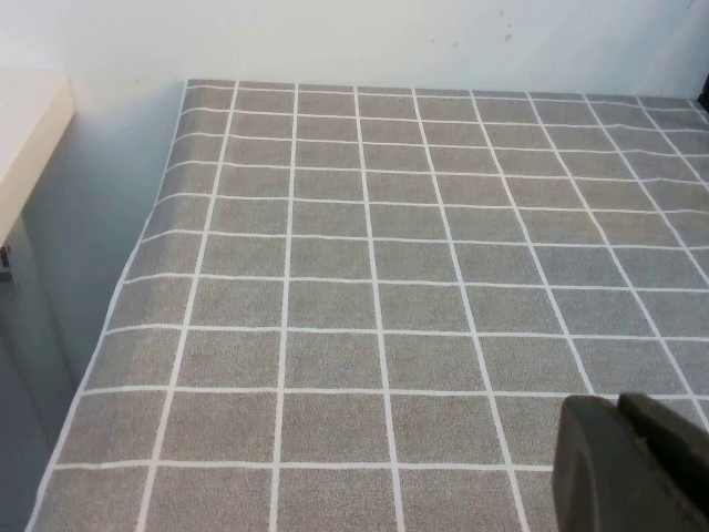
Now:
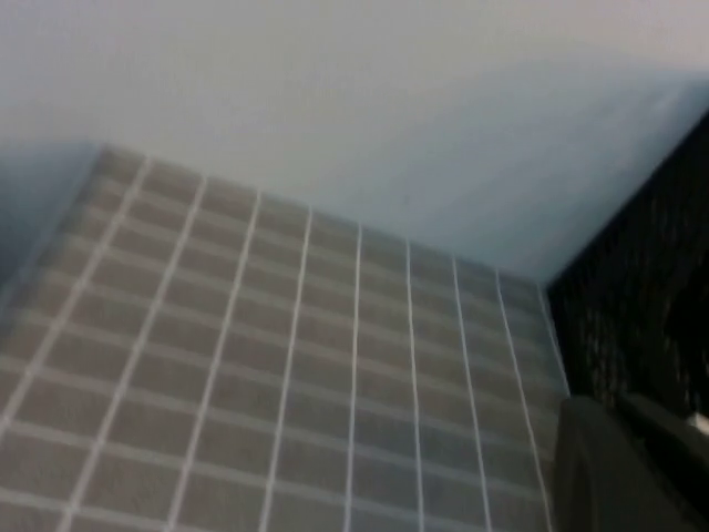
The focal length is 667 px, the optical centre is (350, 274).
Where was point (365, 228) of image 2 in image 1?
[476, 92]
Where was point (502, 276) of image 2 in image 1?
[644, 98]
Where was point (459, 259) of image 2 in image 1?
[588, 94]
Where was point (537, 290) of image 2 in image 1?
[689, 103]
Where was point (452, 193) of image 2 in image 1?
[563, 15]
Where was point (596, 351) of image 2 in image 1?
out of view
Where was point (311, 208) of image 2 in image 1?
[413, 88]
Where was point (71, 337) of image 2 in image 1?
[218, 244]
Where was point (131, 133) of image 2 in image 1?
[211, 61]
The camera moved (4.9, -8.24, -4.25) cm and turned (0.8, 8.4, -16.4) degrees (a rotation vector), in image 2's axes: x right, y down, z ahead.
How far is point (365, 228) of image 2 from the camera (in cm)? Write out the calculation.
Match in image 1: (476, 92)
Lens distortion: small
With the camera's turn undone = (476, 92) rotated by (-0.8, -8.4, 16.4) degrees = (421, 134)
Disparity in y = 134 − 228 = -94 px
Pixels from centre = 134 − 274 = -140 px
Depth = (focal length × move down − pixels from centre × move ahead) ÷ disparity = (667 × (-8.24) − (-140) × (-4.25)) ÷ (-94) = (-5496.08 − 595) ÷ (-94) = -6091.08 ÷ (-94) = 64.8 cm
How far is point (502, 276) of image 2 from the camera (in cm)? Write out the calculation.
Match in image 1: (644, 98)
Lens distortion: small
With the camera's turn undone = (644, 98) rotated by (-0.8, -8.4, 16.4) degrees = (568, 189)
Disparity in y = 189 − 276 = -87 px
Pixels from centre = 189 − 274 = -85 px
Depth = (focal length × move down − pixels from centre × move ahead) ÷ disparity = (667 × (-8.24) − (-85) × (-4.25)) ÷ (-87) = (-5496.08 − 361.25) ÷ (-87) = -5857.33 ÷ (-87) = 67.3 cm
